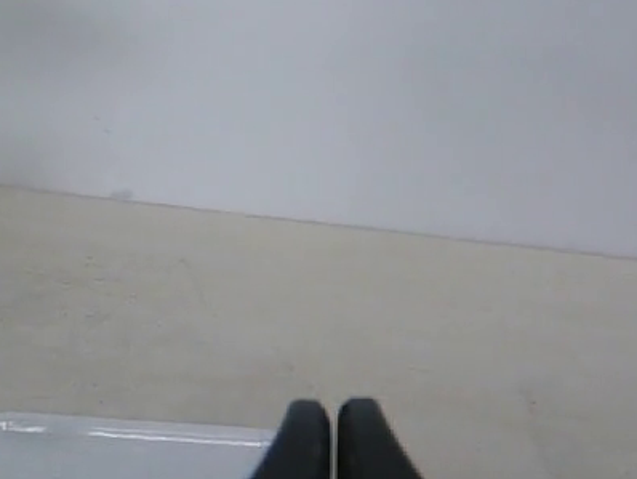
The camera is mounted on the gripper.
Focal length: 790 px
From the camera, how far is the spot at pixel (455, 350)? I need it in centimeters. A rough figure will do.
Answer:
54 centimeters
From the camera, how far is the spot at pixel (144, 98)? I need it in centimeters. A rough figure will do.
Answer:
66 centimeters
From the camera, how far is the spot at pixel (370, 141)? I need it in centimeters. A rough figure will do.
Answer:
65 centimeters
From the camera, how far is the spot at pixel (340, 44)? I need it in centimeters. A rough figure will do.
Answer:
62 centimeters
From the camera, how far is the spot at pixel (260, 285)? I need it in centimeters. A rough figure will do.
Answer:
60 centimeters
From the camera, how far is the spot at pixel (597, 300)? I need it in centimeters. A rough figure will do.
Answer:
61 centimeters
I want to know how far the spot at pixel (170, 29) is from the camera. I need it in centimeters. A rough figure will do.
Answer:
63 centimeters
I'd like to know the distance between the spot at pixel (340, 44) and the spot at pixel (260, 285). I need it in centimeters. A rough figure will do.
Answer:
20 centimeters
